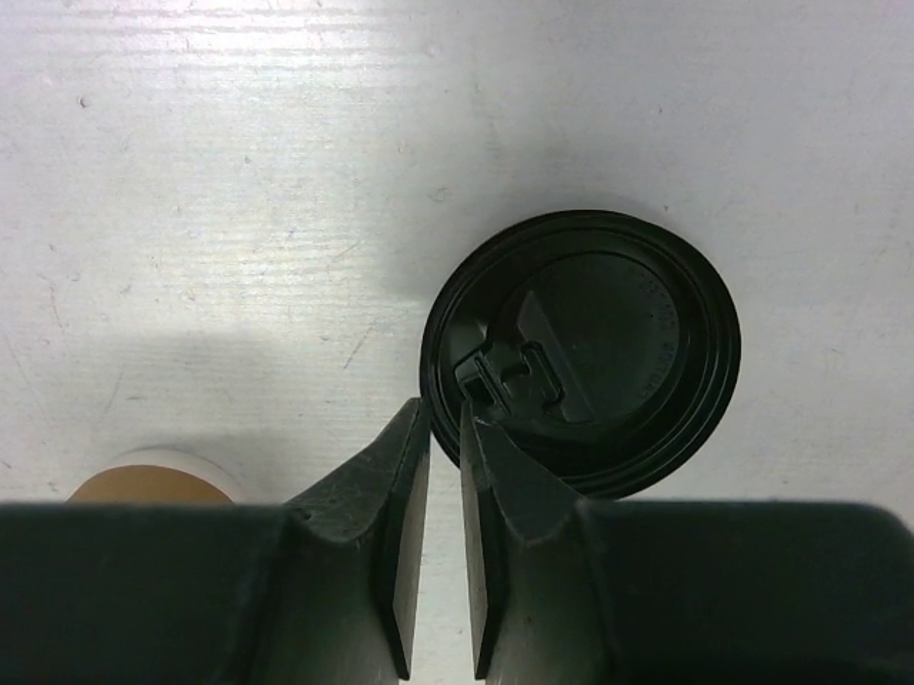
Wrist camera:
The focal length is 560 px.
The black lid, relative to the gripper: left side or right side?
right
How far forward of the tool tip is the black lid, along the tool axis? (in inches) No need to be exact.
1 in
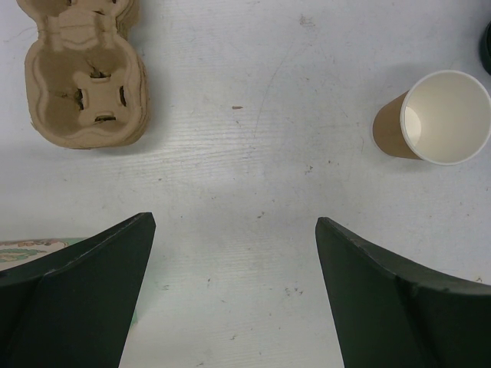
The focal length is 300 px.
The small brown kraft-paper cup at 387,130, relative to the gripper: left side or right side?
right
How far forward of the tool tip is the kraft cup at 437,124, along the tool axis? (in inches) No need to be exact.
8 in
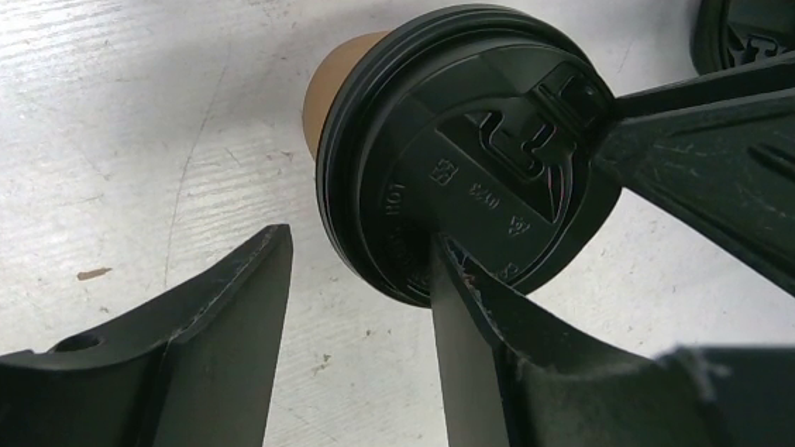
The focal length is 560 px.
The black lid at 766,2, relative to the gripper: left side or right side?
right
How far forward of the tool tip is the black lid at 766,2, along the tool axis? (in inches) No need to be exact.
7 in
